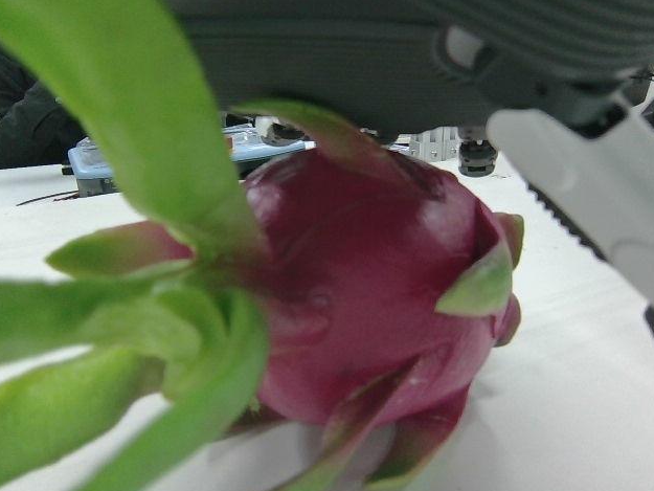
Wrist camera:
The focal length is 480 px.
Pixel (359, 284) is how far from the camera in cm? 12.1
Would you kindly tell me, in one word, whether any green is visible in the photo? Yes
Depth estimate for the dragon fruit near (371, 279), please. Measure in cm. 12.2
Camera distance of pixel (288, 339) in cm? 11.6
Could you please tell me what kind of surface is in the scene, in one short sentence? The surface is a plain white tabletop or covering.
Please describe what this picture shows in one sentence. A close-up of a pinkish-red dragon fruit with green leafy scales lying on a white surface, with dark and light grey gripper parts above and to the right of it.
